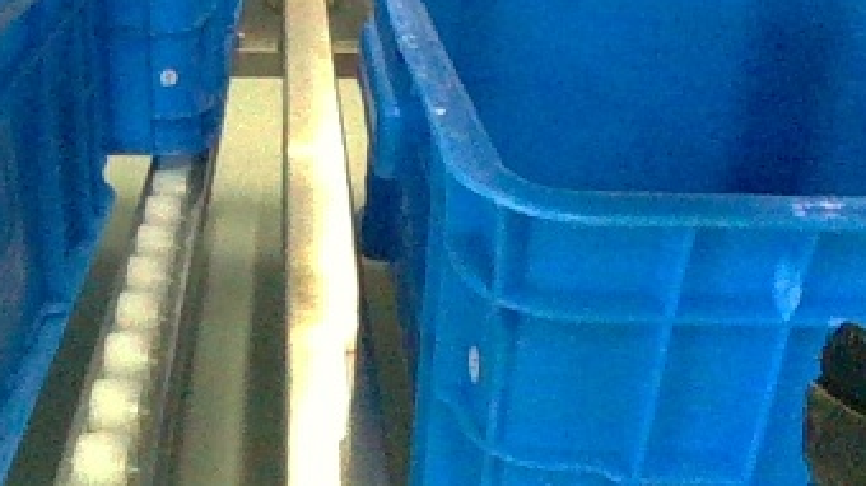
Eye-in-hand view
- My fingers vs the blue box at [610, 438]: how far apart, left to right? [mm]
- right 71 mm
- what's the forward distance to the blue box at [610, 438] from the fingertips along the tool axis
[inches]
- 4 in
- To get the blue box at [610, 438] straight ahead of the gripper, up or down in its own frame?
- down
